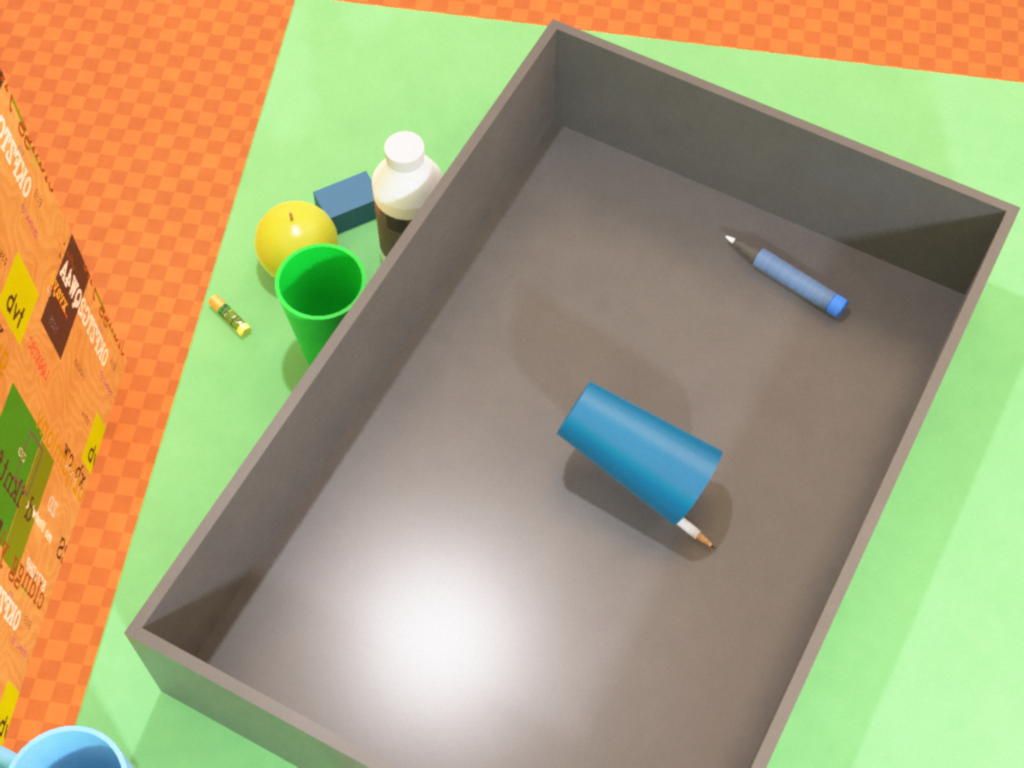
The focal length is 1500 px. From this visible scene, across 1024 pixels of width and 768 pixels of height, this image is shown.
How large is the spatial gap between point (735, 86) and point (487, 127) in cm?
29.1

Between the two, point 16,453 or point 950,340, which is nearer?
point 950,340

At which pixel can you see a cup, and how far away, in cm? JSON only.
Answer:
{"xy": [318, 292], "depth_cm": 118.1}

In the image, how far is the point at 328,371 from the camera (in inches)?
42.43

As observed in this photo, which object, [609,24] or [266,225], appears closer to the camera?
[266,225]

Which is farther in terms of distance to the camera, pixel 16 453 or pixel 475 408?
pixel 16 453

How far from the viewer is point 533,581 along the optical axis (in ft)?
3.639

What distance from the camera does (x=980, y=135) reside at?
132.1 centimetres

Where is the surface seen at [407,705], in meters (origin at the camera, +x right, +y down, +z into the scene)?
(-0.074, 0.228, 1.062)

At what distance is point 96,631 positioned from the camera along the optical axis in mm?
1916

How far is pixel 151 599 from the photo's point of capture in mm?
976

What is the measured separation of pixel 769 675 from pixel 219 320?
1.704 feet

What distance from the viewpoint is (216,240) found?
87.24 inches

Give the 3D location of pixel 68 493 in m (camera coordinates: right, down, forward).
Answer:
(-0.578, 0.143, 1.952)

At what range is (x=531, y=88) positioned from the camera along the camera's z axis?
122.7 cm

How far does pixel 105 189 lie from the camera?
2261mm

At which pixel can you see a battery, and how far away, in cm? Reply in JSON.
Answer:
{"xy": [229, 315], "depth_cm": 121.3}

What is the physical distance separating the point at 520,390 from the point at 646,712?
27.6cm

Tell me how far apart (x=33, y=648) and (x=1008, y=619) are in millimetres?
1272
